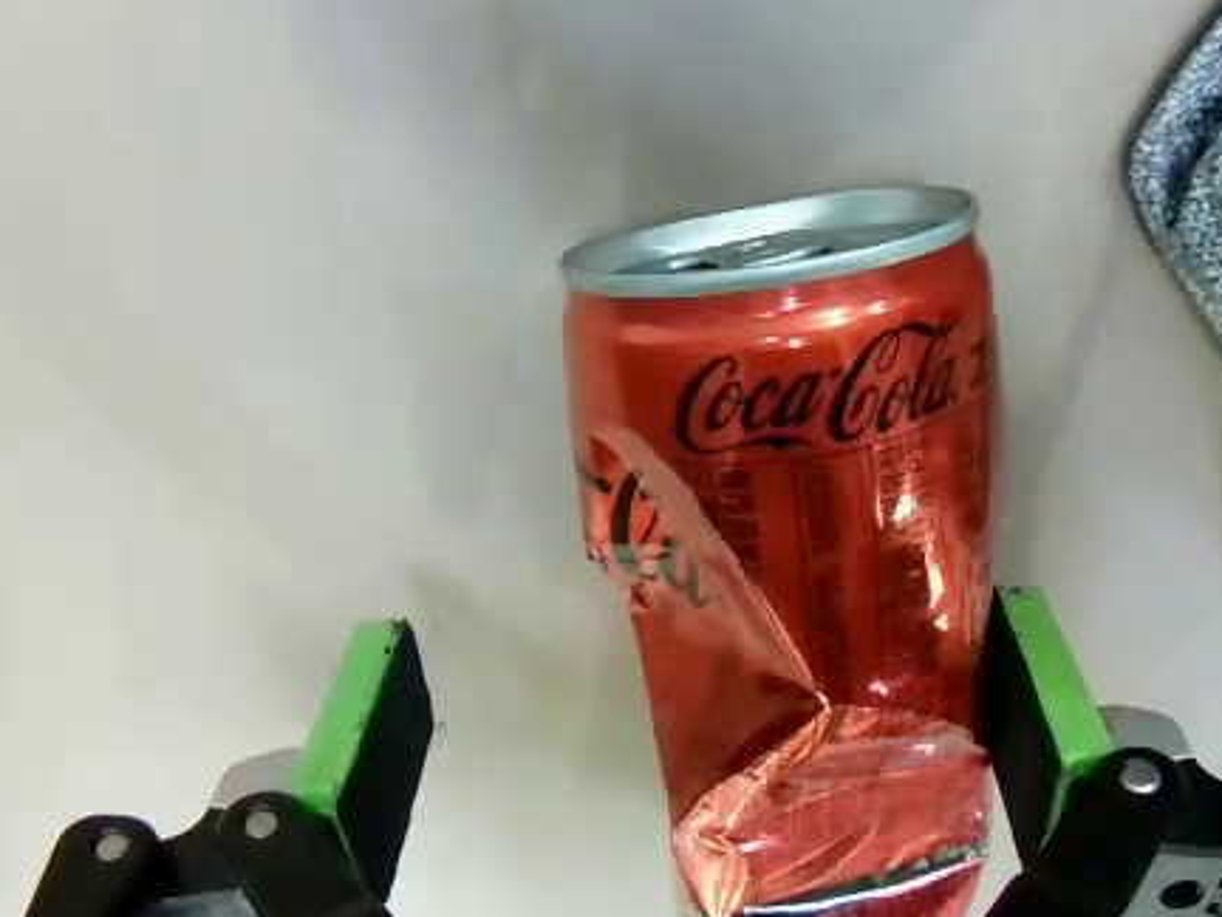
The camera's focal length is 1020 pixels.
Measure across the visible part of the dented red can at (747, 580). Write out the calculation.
Real span ≈ 4.6 cm
Endpoints: (615, 580), (991, 580)
Span in pixels = 991 - 615 = 376 px
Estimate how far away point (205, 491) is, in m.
0.161
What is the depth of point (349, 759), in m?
0.110
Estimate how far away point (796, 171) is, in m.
0.141
